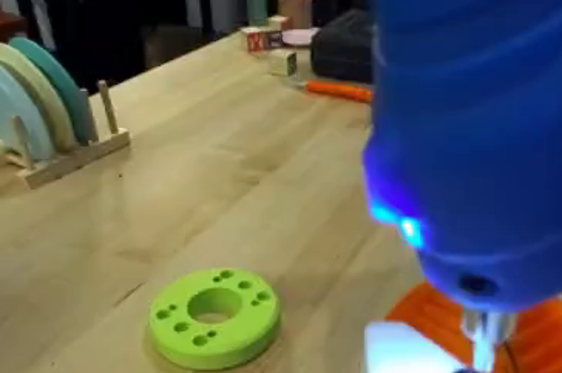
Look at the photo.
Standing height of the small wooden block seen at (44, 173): 1.5 cm
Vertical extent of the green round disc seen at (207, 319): 2.1 cm
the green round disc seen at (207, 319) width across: 8.7 cm
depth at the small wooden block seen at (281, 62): 83.7 cm
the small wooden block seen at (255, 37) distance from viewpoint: 92.7 cm
